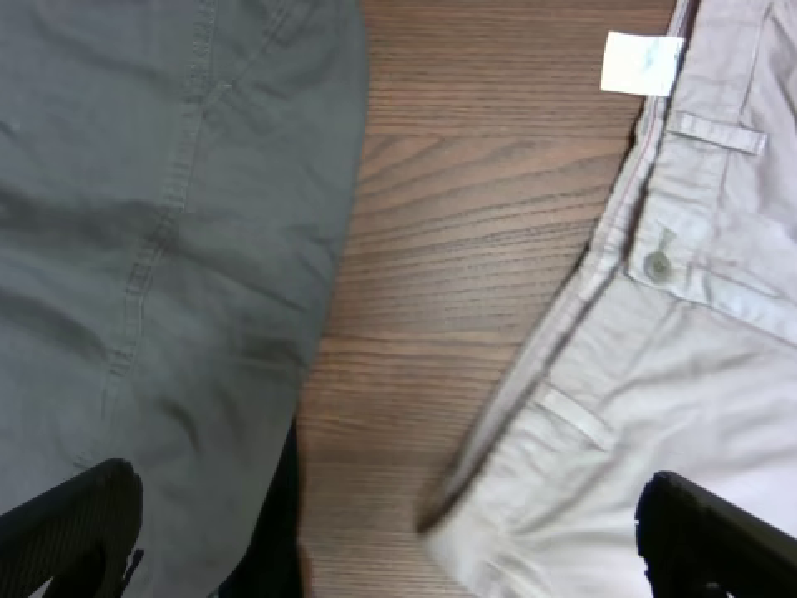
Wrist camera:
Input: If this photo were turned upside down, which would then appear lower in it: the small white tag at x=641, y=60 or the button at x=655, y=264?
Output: The small white tag.
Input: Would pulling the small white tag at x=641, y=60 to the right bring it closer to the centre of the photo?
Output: No.
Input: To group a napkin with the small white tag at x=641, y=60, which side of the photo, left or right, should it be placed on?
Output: Right.
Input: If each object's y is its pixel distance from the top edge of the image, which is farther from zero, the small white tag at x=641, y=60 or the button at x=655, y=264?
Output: The button.
